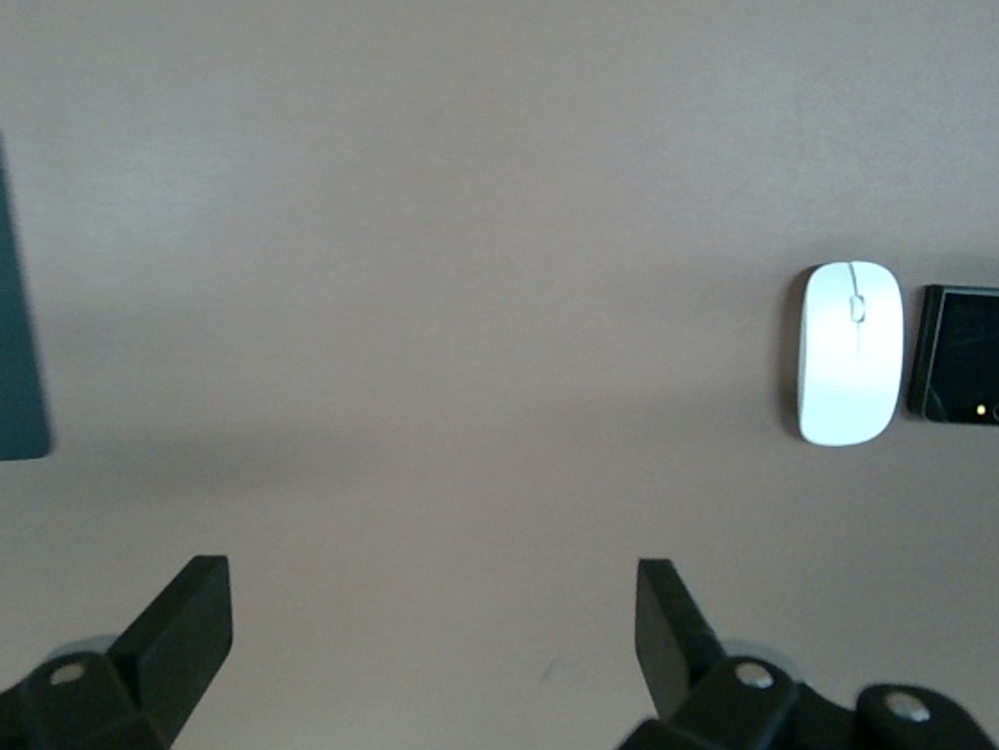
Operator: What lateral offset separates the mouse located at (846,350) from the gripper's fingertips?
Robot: The left/right gap between the gripper fingers and the mouse located at (846,350) measures 22.4 cm right.
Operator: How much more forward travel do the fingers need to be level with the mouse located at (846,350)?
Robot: The gripper's remaining advance to be level with the mouse located at (846,350) is 23.7 cm.
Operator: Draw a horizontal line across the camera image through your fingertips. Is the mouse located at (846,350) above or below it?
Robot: The mouse located at (846,350) appears above the fingertips in the camera image.
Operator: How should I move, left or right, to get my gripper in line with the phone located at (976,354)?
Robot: From the hand's current position, the phone located at (976,354) is to the right.
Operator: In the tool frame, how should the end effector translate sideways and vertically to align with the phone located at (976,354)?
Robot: The in-plane displacement from the gripper axis to the phone located at (976,354) amounts to 31.2 cm right and 2.8 cm up.
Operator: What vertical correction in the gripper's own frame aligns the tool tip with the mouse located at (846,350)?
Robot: The gripper's vertical error to the mouse located at (846,350), expressed in its own frame, is 3.2 cm up.
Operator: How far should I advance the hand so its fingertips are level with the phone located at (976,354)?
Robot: The approach depth from the fingertips to the phone located at (976,354) is about 25.3 cm.
